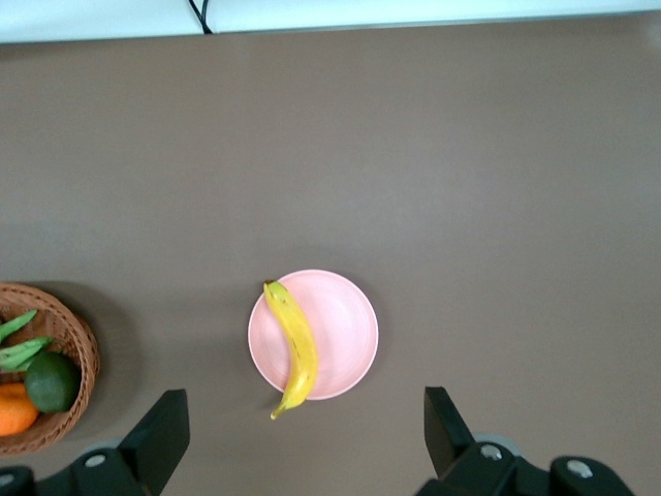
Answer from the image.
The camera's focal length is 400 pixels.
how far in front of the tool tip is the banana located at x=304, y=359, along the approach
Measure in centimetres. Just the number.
41.2

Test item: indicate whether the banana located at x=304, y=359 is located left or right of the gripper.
left

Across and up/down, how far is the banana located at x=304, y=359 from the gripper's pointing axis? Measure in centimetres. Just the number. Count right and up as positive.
(-2.8, -15.0)

